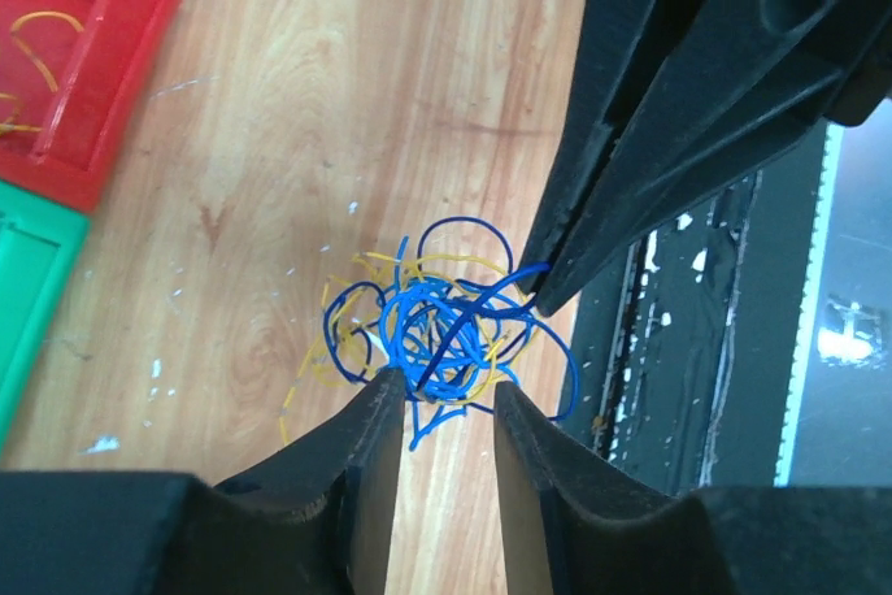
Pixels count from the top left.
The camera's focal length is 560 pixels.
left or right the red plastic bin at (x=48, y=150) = left
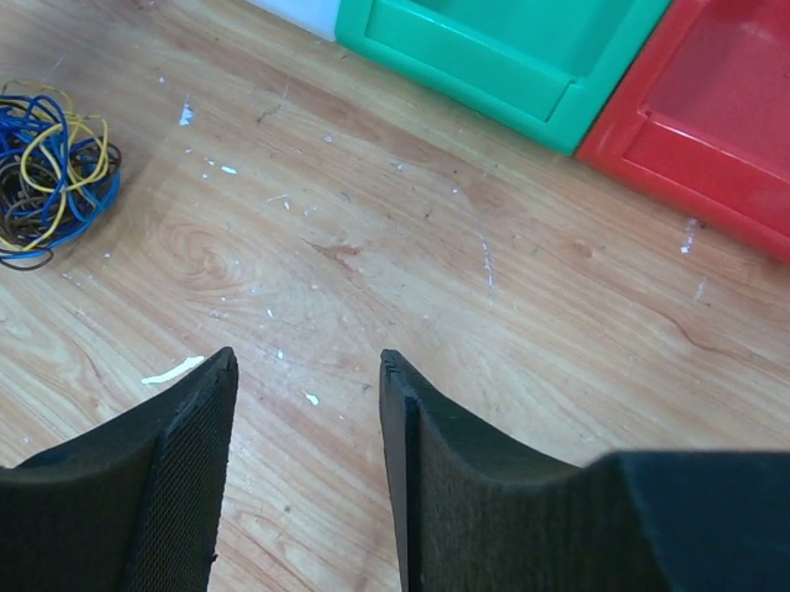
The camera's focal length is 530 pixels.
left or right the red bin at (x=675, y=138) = right
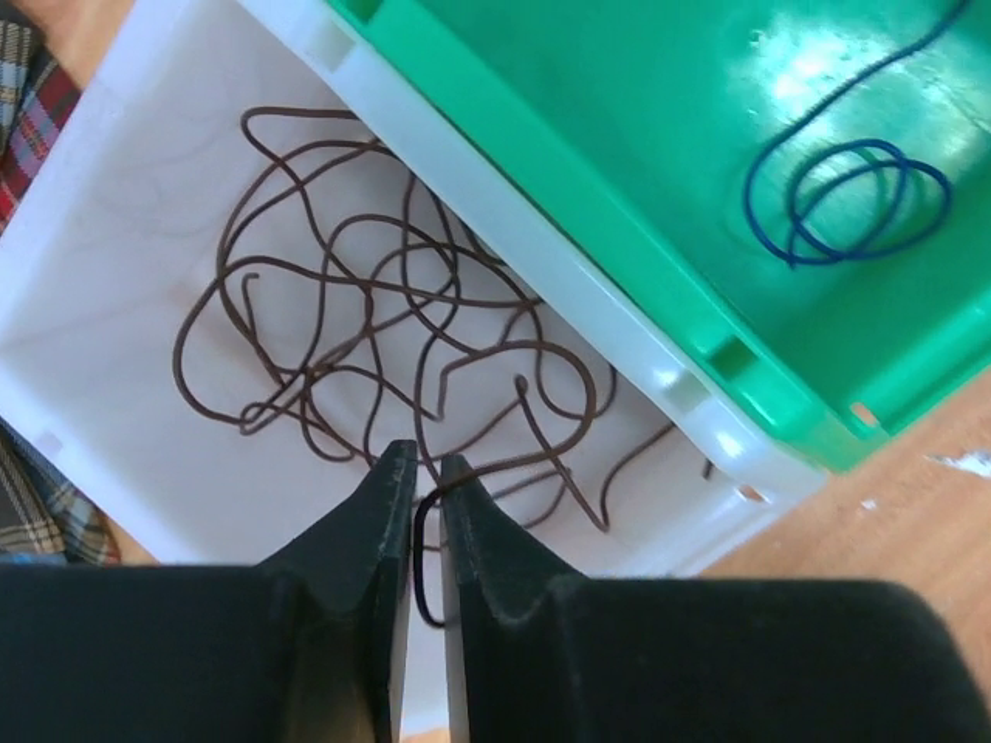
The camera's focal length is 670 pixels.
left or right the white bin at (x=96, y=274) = left
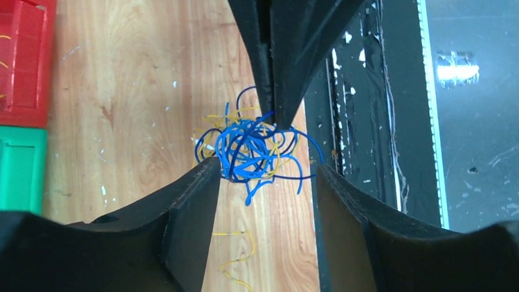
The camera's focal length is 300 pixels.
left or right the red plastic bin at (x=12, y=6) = left
